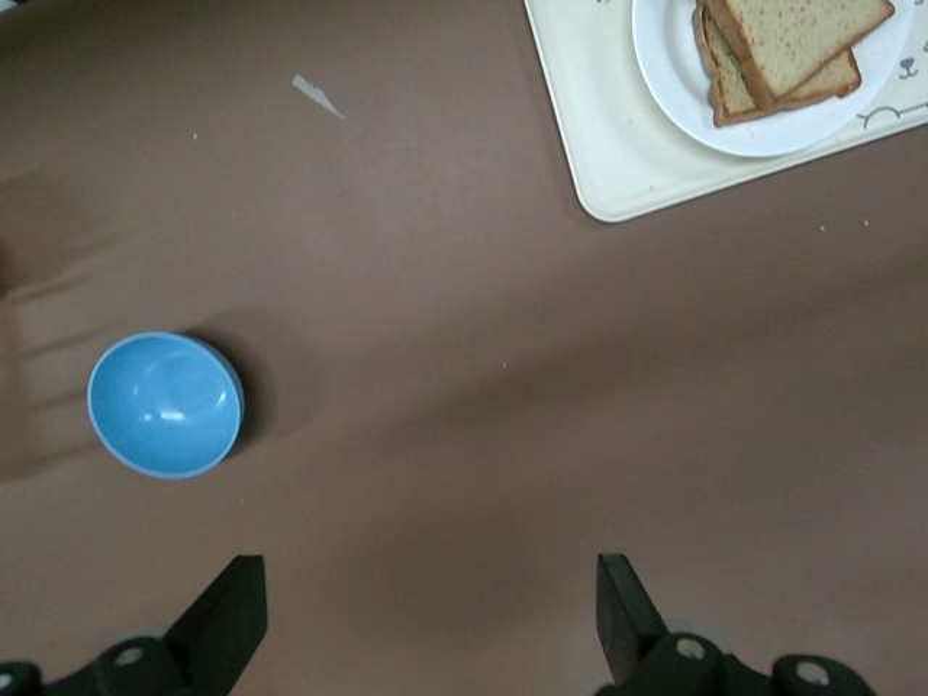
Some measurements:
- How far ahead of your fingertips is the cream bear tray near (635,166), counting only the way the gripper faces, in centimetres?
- Estimated 35.7 cm.
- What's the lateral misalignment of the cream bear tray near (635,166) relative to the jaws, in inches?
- I'd say 6.3 in right.
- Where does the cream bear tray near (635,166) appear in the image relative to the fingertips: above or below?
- In the image, the cream bear tray near (635,166) is above the fingertips.
